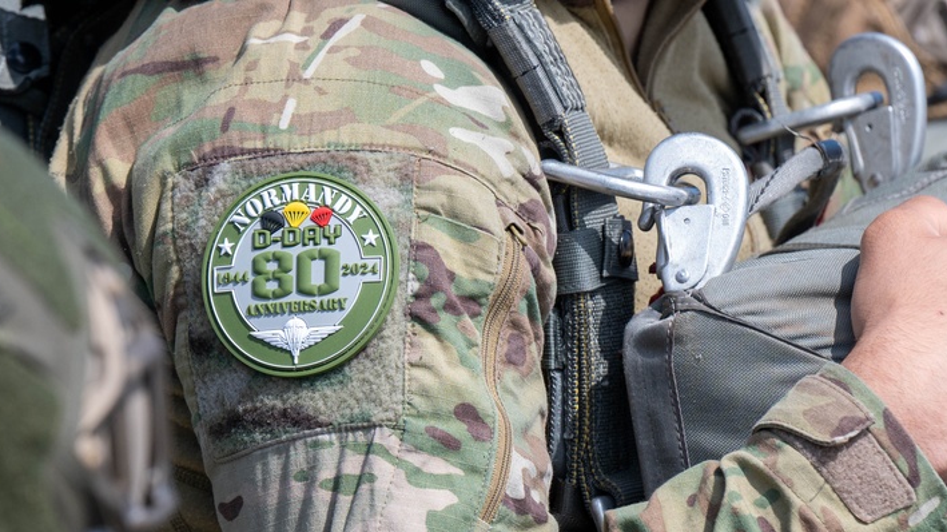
Along the camera's viewing axis, the round embroidered patch @ (298, 274) is 75.3 cm out.
The round embroidered patch @ (298, 274) and pixel (596, 421) sit about 15.7 cm from each other.
The depth of the silver carabiner @ (697, 222) is 81.9 cm.
